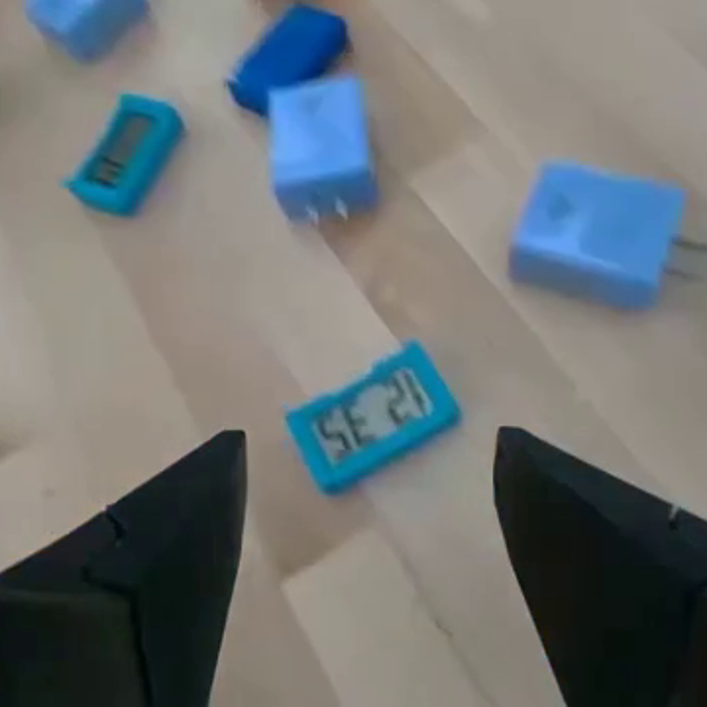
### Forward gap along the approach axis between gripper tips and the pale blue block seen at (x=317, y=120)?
214 mm

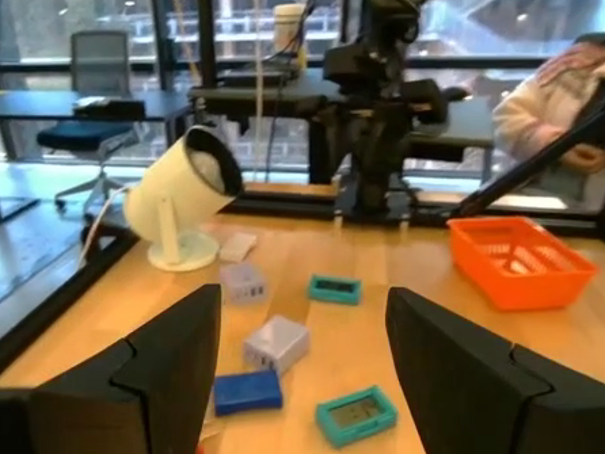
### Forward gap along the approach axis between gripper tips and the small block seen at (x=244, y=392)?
220 mm

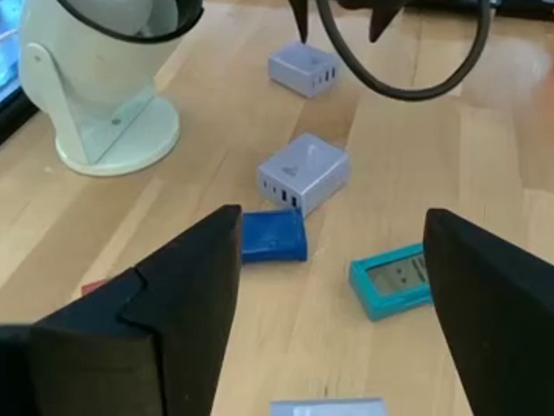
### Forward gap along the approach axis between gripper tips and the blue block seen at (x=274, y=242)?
189 mm

